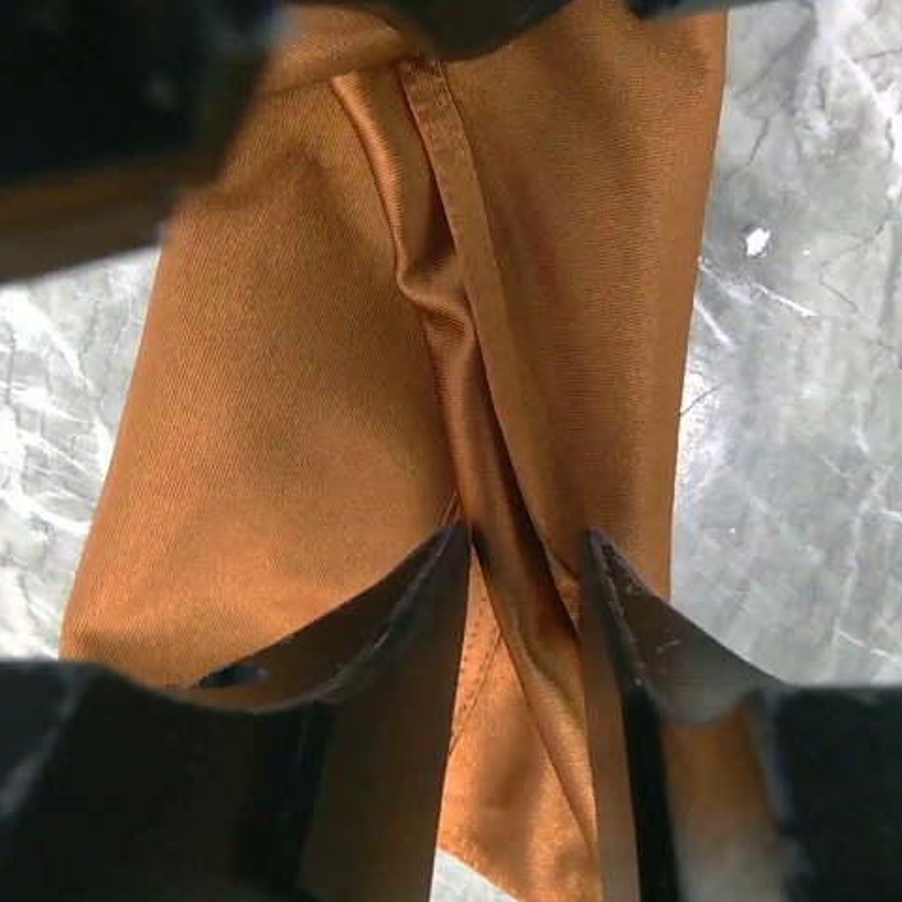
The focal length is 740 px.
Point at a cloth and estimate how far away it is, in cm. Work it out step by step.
Location: (423, 305)
Opposite edges: (141, 350), (673, 470)
Size in the image = sqrt((673 - 141)**2 + (470 - 350)**2) = 545 px
True size ~ 11.3 cm
Depth = focal length * true size / size in the image = 740 * 11.3 / 545 = 15.3 cm
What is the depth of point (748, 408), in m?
0.17
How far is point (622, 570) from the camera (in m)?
0.12
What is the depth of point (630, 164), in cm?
14.1
